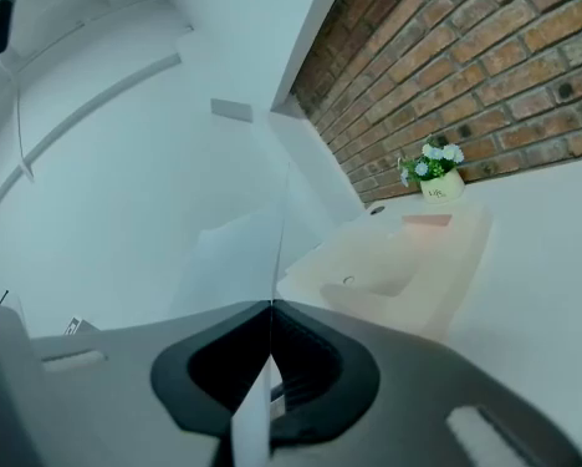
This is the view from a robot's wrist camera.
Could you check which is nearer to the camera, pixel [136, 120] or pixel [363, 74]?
pixel [363, 74]
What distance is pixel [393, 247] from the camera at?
around 470 millimeters
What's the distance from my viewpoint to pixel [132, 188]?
around 692 millimeters
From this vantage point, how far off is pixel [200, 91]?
around 747 millimeters
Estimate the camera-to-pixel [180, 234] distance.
around 761 millimeters
